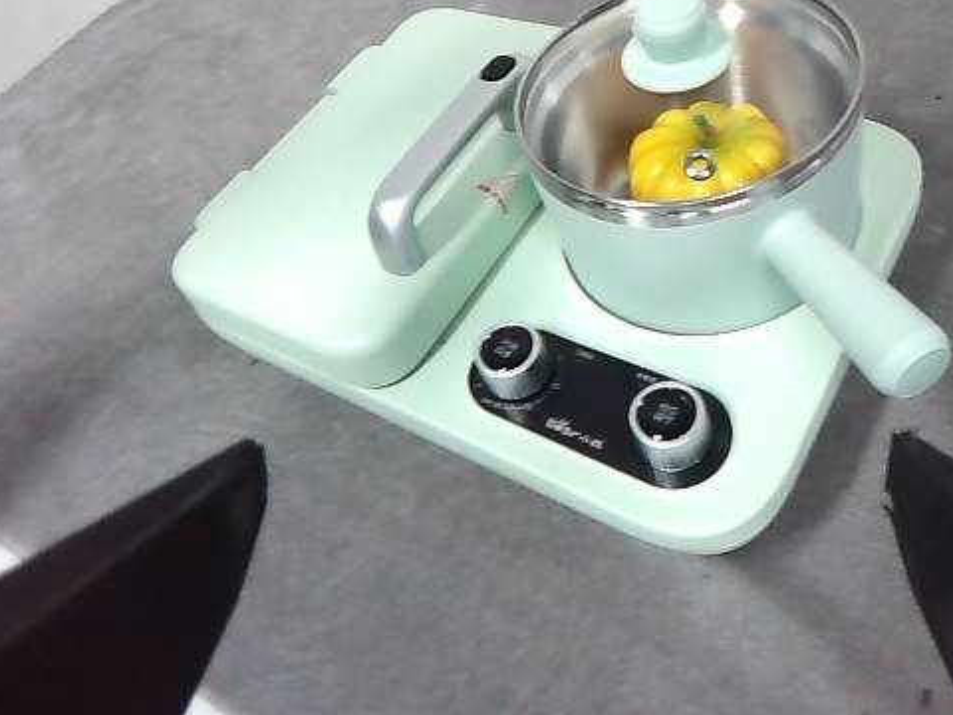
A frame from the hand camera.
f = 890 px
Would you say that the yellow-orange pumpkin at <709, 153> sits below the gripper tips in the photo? No.
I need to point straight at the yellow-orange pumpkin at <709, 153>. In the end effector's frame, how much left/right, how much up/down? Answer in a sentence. To center the yellow-orange pumpkin at <709, 153> on the tool axis, the gripper moves 5.4cm right and 2.3cm down.
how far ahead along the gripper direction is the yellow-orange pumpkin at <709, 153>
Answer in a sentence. Along where the gripper points, the separation between its tips and the yellow-orange pumpkin at <709, 153> is 25.0cm.
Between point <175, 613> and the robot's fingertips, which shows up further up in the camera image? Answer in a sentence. The robot's fingertips are further up in the camera image.
